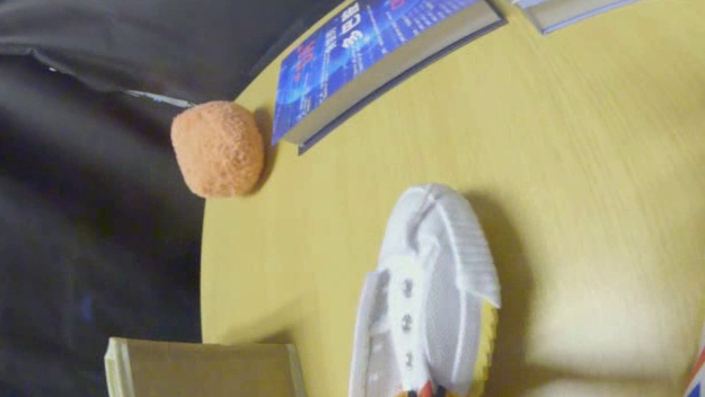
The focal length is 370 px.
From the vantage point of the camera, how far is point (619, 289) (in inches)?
6.10

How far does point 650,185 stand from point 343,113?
314 millimetres

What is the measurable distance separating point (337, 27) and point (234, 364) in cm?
45.8

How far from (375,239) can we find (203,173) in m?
0.301

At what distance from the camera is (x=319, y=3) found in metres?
0.707

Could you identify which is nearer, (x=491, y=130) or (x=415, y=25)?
(x=491, y=130)

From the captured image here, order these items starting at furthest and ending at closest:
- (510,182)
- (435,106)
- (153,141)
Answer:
(153,141) → (435,106) → (510,182)

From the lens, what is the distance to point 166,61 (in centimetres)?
75.4

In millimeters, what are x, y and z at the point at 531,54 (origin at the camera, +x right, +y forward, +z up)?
(125, 237, 131)

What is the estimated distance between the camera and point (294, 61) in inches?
19.77

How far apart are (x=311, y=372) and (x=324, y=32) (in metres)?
0.483

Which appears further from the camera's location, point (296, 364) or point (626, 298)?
point (296, 364)

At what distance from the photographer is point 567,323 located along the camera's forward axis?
172mm

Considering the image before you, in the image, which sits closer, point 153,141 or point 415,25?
point 415,25

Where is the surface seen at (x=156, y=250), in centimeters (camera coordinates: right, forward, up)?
(-44.4, 73.9, -11.0)

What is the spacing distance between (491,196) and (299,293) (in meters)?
0.249

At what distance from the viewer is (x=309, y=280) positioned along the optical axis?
381 millimetres

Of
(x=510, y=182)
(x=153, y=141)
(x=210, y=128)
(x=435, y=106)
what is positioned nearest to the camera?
(x=510, y=182)

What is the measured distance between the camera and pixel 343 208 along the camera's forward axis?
364 millimetres

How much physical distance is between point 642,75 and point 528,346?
8.36 inches

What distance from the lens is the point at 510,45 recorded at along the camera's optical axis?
254 mm

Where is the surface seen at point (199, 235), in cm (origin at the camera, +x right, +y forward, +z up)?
(-36.2, 81.5, -8.2)

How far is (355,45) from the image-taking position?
380 millimetres
